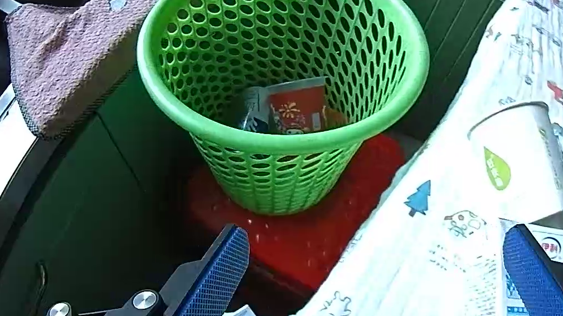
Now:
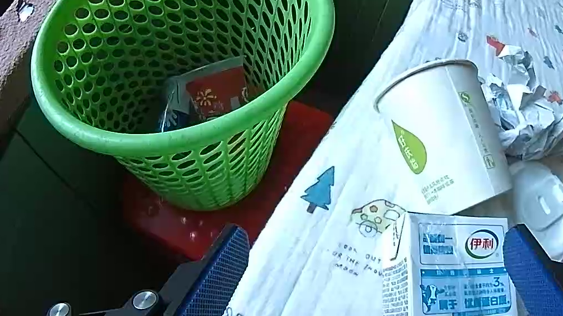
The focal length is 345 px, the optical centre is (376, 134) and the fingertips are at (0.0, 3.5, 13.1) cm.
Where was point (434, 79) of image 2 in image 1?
[520, 115]
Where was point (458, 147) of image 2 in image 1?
[536, 170]
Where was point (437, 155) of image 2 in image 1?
[519, 176]
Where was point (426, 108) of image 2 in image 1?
[513, 138]
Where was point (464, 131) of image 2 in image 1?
[542, 158]
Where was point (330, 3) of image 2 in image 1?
[425, 40]
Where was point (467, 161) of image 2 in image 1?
[542, 182]
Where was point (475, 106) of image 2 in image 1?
[549, 139]
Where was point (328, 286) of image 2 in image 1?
[423, 278]
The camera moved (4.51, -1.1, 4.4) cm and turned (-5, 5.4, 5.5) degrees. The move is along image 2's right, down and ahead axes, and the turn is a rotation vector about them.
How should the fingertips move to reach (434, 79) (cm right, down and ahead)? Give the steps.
In image 1: (520, 115)
Lens distortion: too large to triangulate
Depth by eye ≈ 19.3 cm
Right of the camera = (x − centre x) × depth ÷ focal length = (434 − 376) × 19.3 ÷ 345 = 3.2 cm
Down from the camera = (y − centre y) × depth ÷ focal length = (79 − 134) × 19.3 ÷ 345 = -3.1 cm
Offset = (right, down, depth) − fingertips = (3.2, -3.1, 19.3) − (0.0, 3.5, 13.1) = (3.2, -6.6, 6.2) cm
Would closing now pinch that exact spot? no
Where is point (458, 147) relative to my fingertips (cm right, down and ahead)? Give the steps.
In image 1: (536, 170)
Lens distortion: too large to triangulate
Depth by eye ≈ 18.5 cm
Right of the camera = (x − centre x) × depth ÷ focal length = (458 − 376) × 18.5 ÷ 345 = 4.4 cm
Down from the camera = (y − centre y) × depth ÷ focal length = (147 − 134) × 18.5 ÷ 345 = 0.7 cm
Offset = (right, down, depth) − fingertips = (4.4, 0.7, 18.5) − (0.0, 3.5, 13.1) = (4.4, -2.8, 5.4) cm
Would closing now pinch that exact spot? no
